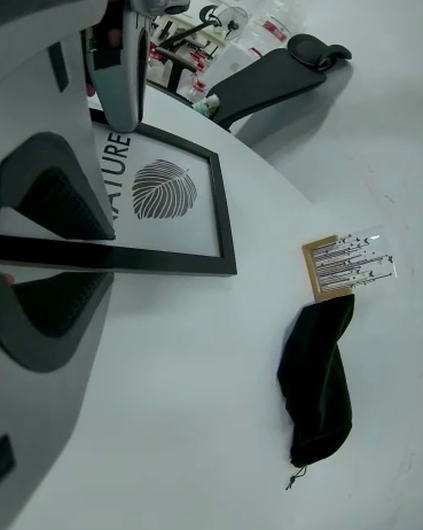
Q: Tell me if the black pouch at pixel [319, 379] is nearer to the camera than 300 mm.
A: yes
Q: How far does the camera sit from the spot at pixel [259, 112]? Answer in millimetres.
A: Maybe 697 mm.
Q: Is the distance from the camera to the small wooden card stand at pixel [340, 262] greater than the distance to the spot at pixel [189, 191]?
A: yes
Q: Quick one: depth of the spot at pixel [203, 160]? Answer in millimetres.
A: Looks like 186 mm.
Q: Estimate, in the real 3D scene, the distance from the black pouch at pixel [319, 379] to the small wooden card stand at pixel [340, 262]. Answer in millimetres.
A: Roughly 195 mm.
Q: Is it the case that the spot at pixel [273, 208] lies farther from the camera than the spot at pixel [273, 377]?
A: yes
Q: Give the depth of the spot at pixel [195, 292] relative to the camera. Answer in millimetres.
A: About 149 mm.
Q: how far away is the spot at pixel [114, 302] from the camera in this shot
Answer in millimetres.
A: Estimated at 107 mm.
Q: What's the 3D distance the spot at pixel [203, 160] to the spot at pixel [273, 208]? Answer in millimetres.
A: They're about 144 mm apart.
